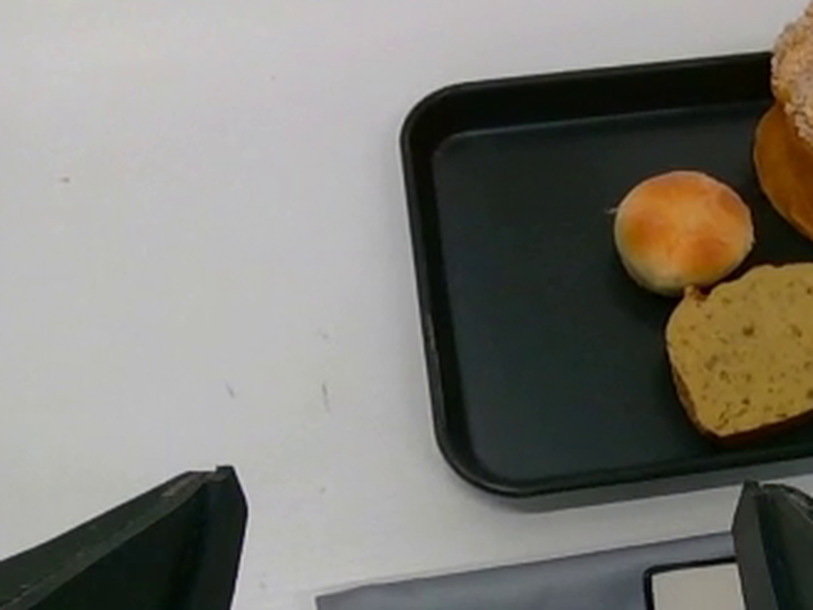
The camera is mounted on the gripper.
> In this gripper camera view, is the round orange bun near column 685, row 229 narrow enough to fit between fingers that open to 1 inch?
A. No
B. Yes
A. No
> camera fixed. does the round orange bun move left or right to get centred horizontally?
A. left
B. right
A. left
